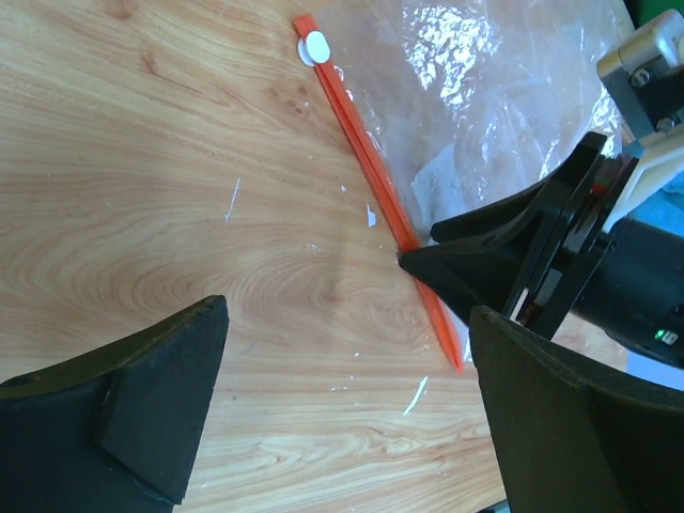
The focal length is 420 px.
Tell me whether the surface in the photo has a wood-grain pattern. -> Yes, the surface has a light wood-grain pattern.
Estimate the camera's range to the zipper at (369,160). -> 25.7 cm
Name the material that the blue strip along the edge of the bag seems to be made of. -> The strip is orange-red, seemingly plastic.
How far does the point at (265,335) lie from the point of view of this shot? -> 21.7 cm
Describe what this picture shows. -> A black robotic gripper reaches toward the orange-red closure strip of a clear plastic bag on a light wood-grain surface, with the dark jaws of another gripper in the foreground.
